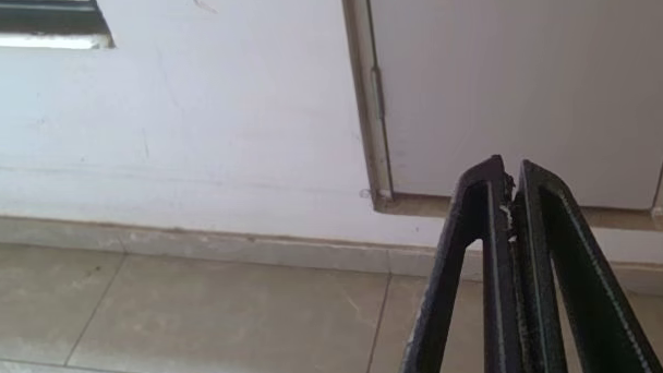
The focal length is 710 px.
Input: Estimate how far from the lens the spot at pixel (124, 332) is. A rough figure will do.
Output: 1.5 m
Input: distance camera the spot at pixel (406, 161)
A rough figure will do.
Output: 1.3 m
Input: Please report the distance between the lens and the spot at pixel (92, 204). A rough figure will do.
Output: 1.6 m
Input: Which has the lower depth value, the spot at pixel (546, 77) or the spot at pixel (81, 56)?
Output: The spot at pixel (546, 77)
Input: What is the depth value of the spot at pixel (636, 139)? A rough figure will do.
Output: 1.2 m
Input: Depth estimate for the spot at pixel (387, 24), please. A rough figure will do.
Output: 1.1 m
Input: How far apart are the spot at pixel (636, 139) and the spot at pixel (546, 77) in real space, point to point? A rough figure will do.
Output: 0.2 m
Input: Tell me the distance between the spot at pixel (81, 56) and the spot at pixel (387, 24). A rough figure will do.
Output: 0.5 m
